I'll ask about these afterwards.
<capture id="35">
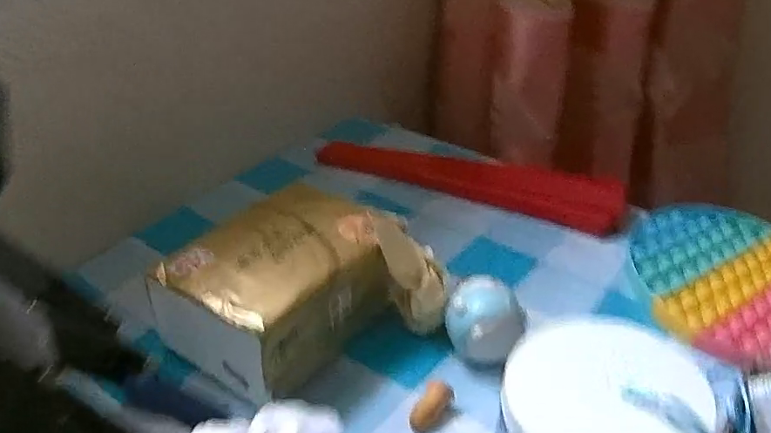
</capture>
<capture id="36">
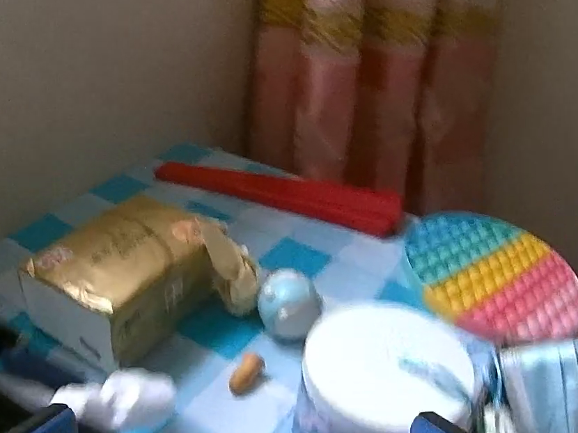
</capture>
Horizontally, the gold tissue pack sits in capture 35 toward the left.
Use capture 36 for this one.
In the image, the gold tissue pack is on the left.
